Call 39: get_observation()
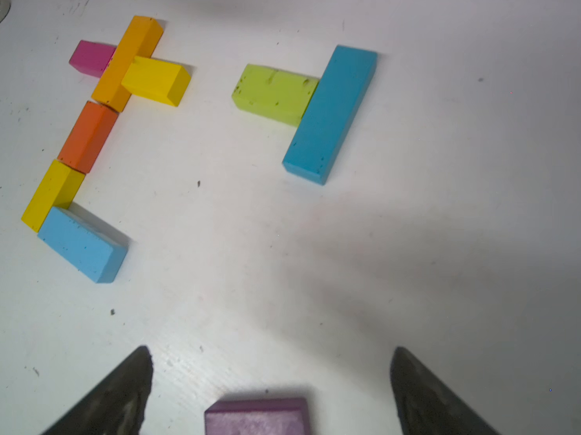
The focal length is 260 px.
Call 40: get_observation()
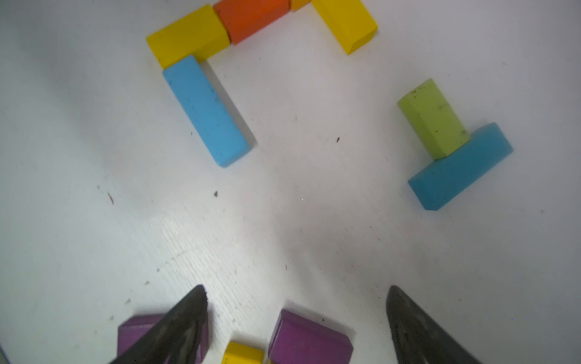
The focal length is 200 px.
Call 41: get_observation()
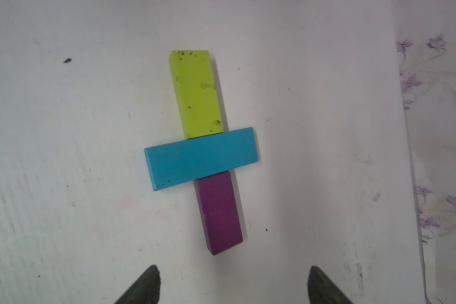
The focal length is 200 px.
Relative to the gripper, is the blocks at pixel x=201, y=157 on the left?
Yes
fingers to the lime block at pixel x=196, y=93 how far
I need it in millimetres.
~122 millimetres
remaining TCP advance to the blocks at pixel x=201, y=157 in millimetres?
~81 millimetres
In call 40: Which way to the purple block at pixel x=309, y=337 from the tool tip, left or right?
Right
